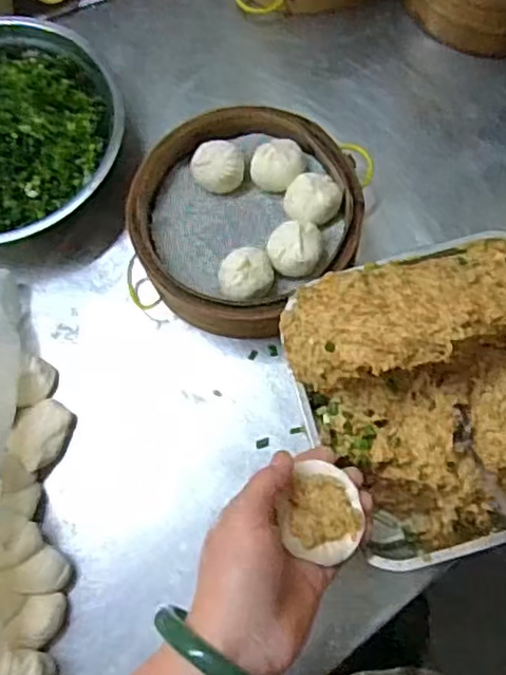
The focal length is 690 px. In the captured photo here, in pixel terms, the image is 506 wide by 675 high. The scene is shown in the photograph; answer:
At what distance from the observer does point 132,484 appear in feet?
1.98

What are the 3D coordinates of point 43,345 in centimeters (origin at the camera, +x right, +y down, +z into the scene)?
(-17.6, 0.6, 59.1)

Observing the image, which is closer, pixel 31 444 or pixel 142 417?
pixel 31 444

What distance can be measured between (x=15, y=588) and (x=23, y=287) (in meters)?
0.23

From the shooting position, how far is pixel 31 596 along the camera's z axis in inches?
19.50

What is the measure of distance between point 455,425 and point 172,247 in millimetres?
252

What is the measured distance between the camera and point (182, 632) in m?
0.34

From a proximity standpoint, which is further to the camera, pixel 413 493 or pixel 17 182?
pixel 17 182

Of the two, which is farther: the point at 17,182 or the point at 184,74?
the point at 184,74

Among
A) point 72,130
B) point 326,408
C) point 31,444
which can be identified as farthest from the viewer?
point 72,130

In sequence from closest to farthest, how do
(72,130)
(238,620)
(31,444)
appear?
(238,620), (31,444), (72,130)

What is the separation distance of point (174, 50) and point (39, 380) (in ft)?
1.07

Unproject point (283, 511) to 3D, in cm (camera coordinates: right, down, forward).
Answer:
(1.8, 10.0, 40.3)

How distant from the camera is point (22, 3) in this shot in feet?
2.12

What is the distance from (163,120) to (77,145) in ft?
0.25

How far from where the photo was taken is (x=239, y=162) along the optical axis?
52.8cm

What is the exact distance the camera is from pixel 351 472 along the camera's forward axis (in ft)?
1.39

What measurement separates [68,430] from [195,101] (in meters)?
0.31

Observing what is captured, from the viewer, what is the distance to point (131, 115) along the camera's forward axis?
23.74 inches

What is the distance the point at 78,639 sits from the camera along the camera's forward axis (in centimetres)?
50.7

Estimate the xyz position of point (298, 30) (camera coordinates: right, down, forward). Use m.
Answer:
(0.043, -0.290, 0.632)

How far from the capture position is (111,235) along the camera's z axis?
0.58 metres

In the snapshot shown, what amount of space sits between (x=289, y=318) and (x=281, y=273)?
0.188 ft
